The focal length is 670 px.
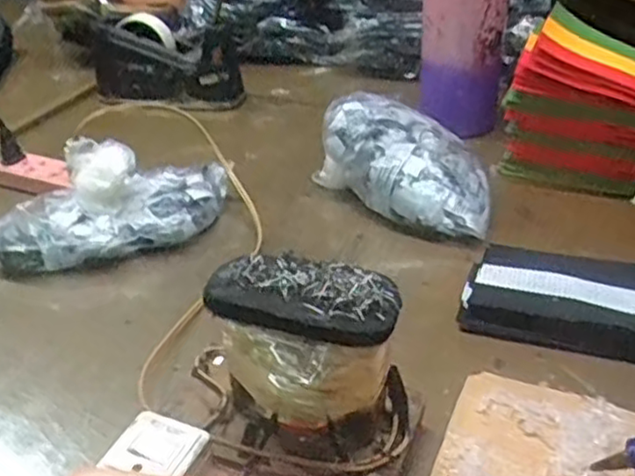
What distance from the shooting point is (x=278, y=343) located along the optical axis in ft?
1.18

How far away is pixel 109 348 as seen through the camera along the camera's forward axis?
519 mm

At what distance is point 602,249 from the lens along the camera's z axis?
0.64 meters

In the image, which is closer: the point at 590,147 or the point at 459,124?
the point at 590,147

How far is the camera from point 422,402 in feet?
1.38

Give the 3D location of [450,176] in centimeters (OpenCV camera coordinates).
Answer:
(12.2, -5.7, 62.4)

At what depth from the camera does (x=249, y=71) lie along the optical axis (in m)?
1.09

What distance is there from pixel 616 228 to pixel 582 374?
225mm

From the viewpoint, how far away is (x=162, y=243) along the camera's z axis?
614 millimetres

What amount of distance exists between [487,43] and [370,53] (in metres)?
0.26

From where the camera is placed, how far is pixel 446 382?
0.47m

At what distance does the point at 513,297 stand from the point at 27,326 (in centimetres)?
38.5

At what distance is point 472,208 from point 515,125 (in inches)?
4.95

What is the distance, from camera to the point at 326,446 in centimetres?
38.5

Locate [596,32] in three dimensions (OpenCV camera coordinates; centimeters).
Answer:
(26.6, -19.5, 65.2)

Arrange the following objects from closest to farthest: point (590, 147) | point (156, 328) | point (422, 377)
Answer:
point (422, 377), point (156, 328), point (590, 147)

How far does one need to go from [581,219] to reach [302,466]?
422mm

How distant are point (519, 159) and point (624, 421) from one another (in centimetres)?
34.0

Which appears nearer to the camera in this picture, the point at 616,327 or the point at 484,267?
the point at 616,327

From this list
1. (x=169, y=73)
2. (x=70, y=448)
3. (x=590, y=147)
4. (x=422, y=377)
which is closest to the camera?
(x=70, y=448)

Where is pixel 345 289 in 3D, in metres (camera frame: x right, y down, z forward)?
(0.014, 0.027, 0.349)

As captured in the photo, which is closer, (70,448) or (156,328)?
(70,448)

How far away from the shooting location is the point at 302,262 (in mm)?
371
